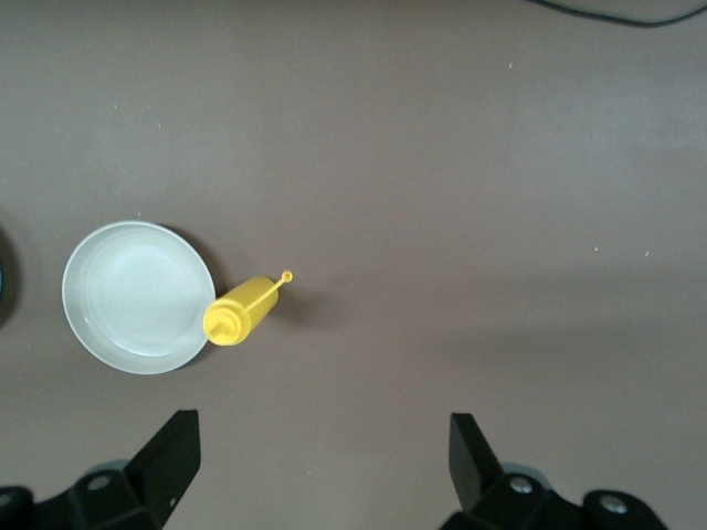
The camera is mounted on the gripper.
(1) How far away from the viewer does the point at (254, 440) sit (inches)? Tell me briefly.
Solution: About 23.3 inches.
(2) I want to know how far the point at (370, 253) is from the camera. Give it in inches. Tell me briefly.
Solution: 21.4 inches or so.
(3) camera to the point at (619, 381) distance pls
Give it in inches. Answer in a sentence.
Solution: The camera is 22.1 inches from the point at (619, 381).
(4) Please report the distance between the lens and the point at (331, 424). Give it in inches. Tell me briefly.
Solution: Looks like 23.0 inches.
